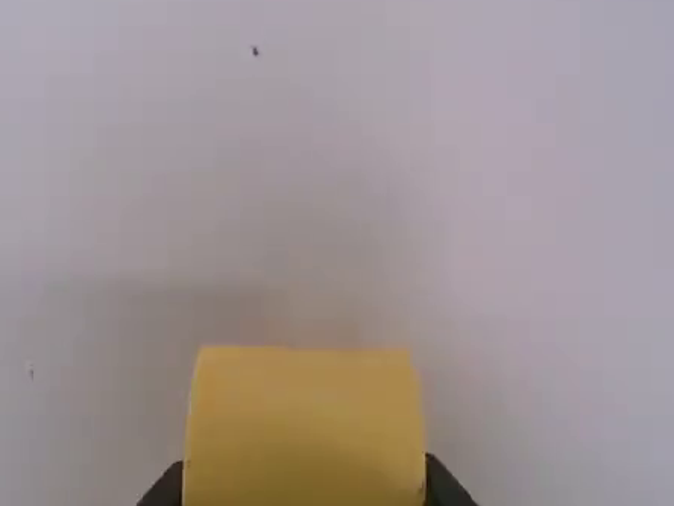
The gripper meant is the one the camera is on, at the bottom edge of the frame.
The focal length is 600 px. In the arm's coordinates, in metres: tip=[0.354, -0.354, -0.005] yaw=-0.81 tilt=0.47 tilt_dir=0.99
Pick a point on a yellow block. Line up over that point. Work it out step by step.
Yellow block: at (304, 429)
Going straight down, the gripper lands at: (304, 490)
Error right in the picture ~ 0.001 m
Error up in the picture ~ 0.013 m
Picture right, in the arm's axes = (cos(yaw), sin(yaw)) = (cos(-0.81), sin(-0.81)) = (0.689, -0.724)
Picture up, in the arm's axes = (-sin(yaw), cos(yaw)) = (0.724, 0.689)
Move = error right * picture right + error up * picture up = 0.001 * (0.689, -0.724) + 0.013 * (0.724, 0.689) = (0.010, 0.008) m
Target = tip + move = (0.354, -0.354) + (0.010, 0.008) = (0.364, -0.346) m
Length of the move = sqrt(0.010**2 + 0.008**2) = 0.013 m
Lined up before the move (within 0.02 m)? 0.013 < 0.02, so yes
